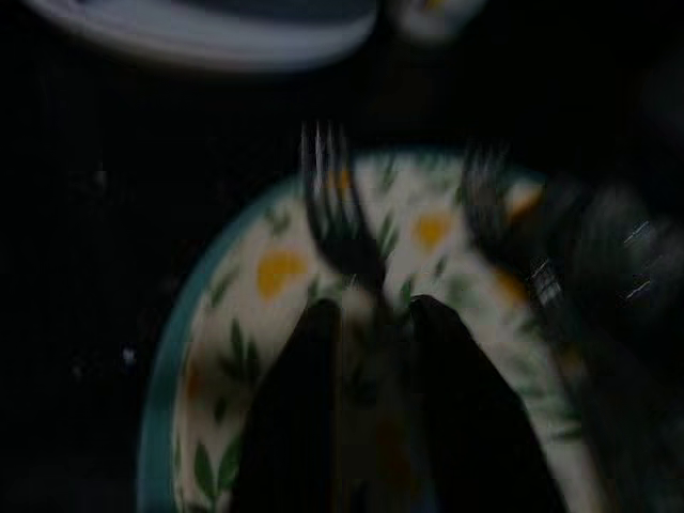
Query: Could you estimate how far the floral plate at [246, 354] is from the camera, in meters?
Result: 0.116
Query: Depth to the spot at pixel [249, 432], please. Report lengths in meters.
Result: 0.070
Query: Find the depth of the spot at pixel [139, 480]. Report lengths in meters.
Result: 0.099
